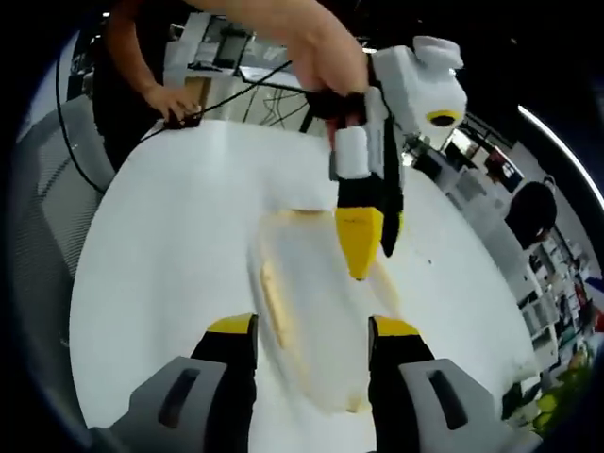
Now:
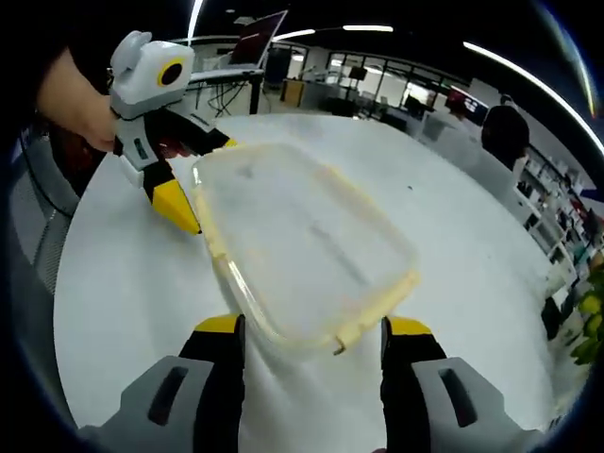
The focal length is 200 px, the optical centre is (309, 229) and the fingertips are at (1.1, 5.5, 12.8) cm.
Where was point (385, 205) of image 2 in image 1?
[404, 278]
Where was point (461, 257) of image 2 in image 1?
[449, 338]
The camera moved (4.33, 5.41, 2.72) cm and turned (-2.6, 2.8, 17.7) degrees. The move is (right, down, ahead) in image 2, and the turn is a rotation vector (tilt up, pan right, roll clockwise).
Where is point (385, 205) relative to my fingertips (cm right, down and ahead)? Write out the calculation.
Match in image 1: (404, 278)
Lens distortion: too large to triangulate
Estimated depth ≈ 28.1 cm
Right of the camera ≈ 11.3 cm
Down from the camera ≈ -3.6 cm
Offset = (right, down, depth) - fingertips = (11.3, -3.6, 28.1) - (1.1, 5.5, 12.8) = (10.2, -9.1, 15.3) cm
Between the fingers? no
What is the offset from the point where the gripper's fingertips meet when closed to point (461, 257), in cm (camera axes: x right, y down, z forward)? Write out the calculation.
Match in image 1: (449, 338)
Lens distortion: too large to triangulate
Estimated depth ≈ 23.0 cm
Right of the camera ≈ 22.2 cm
Down from the camera ≈ 4.0 cm
Offset = (right, down, depth) - fingertips = (22.2, 4.0, 23.0) - (1.1, 5.5, 12.8) = (21.1, -1.5, 10.2) cm
Between the fingers? no
